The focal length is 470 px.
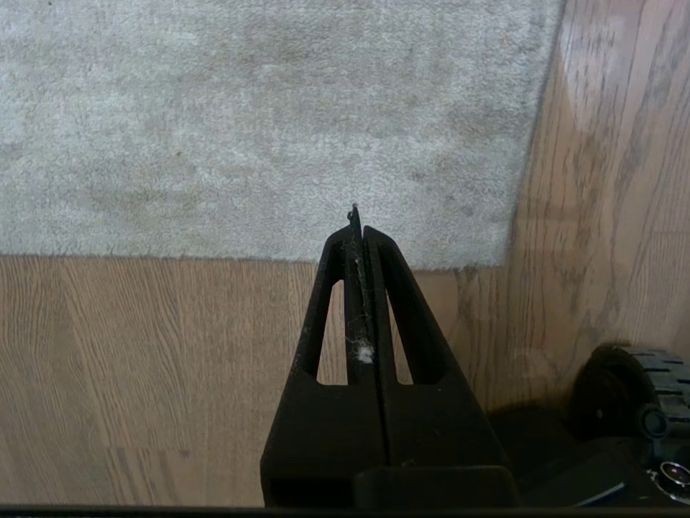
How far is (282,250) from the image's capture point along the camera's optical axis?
0.48 meters

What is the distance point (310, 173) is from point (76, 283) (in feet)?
0.98

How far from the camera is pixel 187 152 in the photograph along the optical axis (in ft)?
1.45

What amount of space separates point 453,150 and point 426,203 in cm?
5.6

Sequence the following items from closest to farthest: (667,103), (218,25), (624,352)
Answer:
(218,25) < (667,103) < (624,352)

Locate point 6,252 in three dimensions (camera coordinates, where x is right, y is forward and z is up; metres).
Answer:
(-0.371, 0.483, 0.007)

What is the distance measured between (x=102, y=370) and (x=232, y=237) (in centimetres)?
25.7

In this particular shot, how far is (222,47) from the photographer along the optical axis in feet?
1.34

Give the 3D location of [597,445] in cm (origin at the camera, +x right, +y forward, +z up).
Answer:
(20.3, 37.8, -15.1)

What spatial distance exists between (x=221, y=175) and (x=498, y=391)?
0.42 metres

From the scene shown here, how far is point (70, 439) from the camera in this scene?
60.5cm

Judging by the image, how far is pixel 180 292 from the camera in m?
0.51

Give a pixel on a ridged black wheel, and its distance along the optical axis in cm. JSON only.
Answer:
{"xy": [664, 377], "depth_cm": 45.5}

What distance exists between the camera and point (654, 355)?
0.48 m

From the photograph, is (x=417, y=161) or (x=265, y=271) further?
(x=265, y=271)

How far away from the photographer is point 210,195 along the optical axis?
1.509ft

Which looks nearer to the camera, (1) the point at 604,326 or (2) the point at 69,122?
(2) the point at 69,122

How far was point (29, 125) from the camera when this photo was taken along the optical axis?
428 mm
